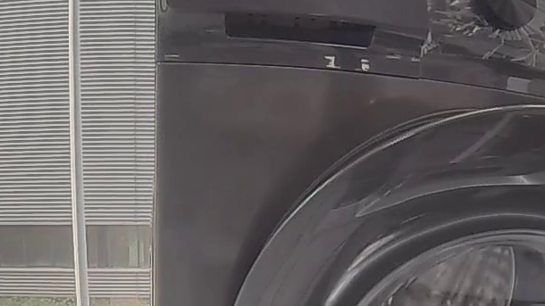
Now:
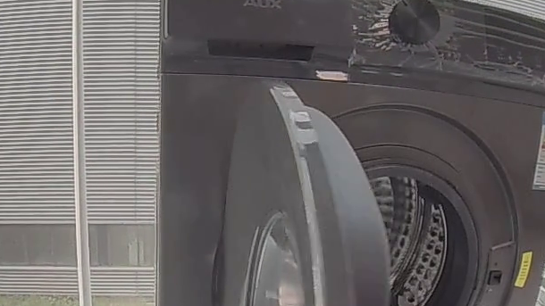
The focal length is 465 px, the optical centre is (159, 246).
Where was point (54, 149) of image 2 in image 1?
[48, 155]
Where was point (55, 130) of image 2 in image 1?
[49, 135]
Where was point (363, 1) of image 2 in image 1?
out of view
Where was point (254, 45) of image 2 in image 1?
[291, 22]
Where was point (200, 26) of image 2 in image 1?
out of view
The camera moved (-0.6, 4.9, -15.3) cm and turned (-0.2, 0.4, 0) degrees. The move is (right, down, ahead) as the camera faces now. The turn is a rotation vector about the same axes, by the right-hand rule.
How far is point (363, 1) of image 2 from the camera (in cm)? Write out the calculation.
Same point in image 1: out of view, so can't triangulate
Estimated depth ≈ 46.5 cm
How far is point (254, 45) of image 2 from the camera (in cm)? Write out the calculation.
Same point in image 1: (291, 22)
Lens distortion: too large to triangulate
Estimated depth ≈ 47.8 cm
